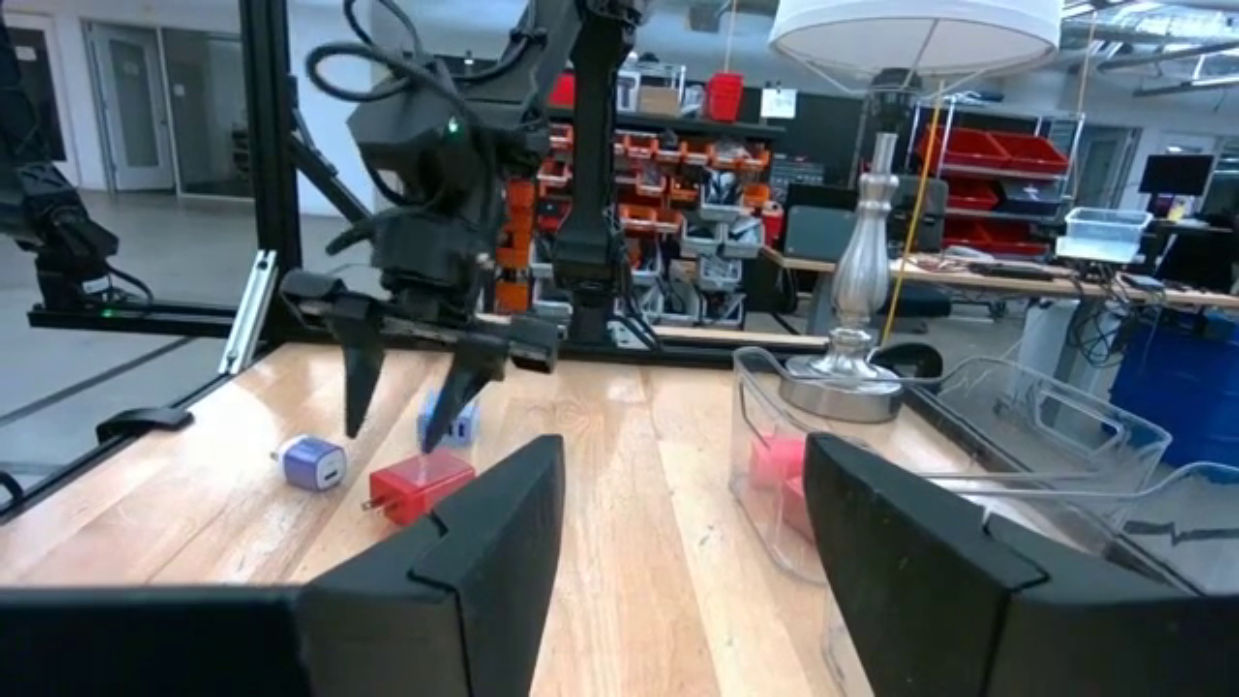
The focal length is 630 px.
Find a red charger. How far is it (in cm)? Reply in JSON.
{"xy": [411, 484], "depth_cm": 40.7}
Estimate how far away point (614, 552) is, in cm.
40.5
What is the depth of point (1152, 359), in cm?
266.8
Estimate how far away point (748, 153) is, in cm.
227.0
